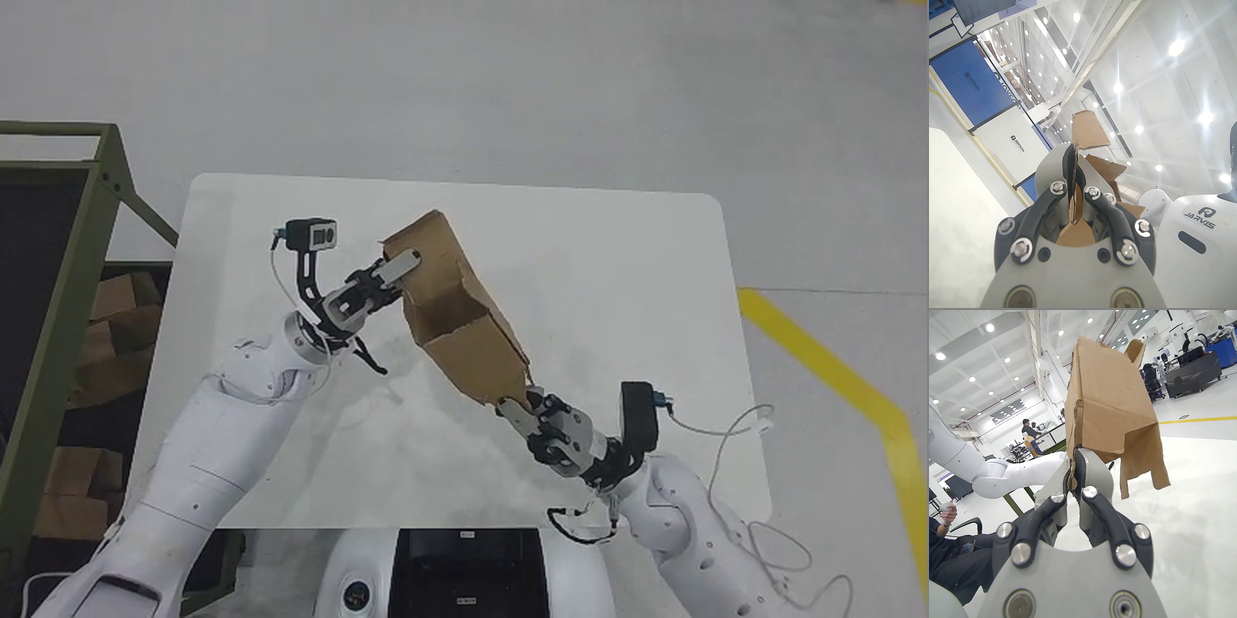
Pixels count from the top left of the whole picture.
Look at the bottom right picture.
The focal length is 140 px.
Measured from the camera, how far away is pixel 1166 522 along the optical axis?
1.002ft

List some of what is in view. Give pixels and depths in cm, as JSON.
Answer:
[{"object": "carton", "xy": [1107, 406], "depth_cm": 13.1}]

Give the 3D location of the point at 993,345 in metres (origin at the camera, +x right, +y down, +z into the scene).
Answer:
(-2.614, -3.425, 3.652)

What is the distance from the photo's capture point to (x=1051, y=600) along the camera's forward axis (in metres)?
0.049

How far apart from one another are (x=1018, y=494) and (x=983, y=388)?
4813 mm

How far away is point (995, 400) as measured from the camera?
5725 millimetres

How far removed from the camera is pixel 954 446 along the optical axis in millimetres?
357

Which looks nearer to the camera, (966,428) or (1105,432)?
(1105,432)

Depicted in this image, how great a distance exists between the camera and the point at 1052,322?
13.868 feet

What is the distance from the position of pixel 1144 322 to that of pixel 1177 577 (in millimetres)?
8512

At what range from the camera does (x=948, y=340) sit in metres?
2.714

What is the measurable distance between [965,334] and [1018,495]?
13.199 ft

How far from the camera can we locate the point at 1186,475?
381 millimetres

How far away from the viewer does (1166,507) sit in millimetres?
335

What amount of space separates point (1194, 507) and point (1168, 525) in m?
0.070

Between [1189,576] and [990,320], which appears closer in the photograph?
[1189,576]

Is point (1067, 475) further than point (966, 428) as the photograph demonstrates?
No

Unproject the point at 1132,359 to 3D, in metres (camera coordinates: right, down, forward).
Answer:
(0.076, -0.161, 0.206)
